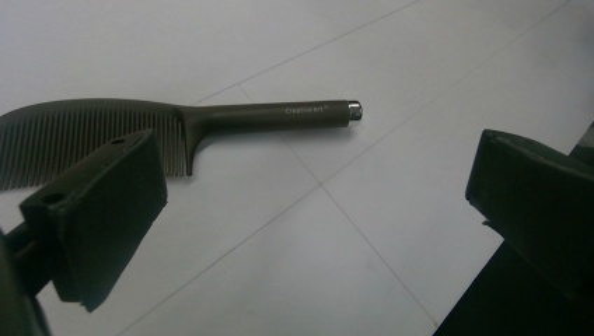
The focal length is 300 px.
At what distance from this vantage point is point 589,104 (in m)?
0.298

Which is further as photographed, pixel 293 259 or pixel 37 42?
pixel 37 42

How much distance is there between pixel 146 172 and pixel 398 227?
0.161 meters

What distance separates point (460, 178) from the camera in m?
0.223

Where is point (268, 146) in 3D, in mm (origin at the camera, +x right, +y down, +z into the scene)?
(-18, -14, 198)

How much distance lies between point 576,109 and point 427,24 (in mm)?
165

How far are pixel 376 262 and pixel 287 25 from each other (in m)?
0.193

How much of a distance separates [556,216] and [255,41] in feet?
0.719

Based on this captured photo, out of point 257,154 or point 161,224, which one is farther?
point 257,154

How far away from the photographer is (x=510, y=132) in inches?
10.08

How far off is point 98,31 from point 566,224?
10.23 inches

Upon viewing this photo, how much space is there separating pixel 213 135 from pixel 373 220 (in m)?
0.114

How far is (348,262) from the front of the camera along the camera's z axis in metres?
0.177

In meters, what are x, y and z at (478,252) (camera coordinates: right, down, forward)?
(0.122, 0.057, 0.200)

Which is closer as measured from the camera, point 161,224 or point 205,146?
point 161,224

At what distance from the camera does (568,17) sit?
36.0 centimetres

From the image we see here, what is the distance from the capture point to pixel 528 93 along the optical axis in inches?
11.19

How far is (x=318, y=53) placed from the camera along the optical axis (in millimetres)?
243

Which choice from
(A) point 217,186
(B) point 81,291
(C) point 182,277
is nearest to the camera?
(B) point 81,291

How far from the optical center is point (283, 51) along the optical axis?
9.28 inches

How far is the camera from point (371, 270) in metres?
0.178

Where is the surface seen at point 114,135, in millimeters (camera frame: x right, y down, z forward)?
(-103, -18, 171)

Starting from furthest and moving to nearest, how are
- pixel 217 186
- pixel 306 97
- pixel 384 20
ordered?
1. pixel 384 20
2. pixel 306 97
3. pixel 217 186
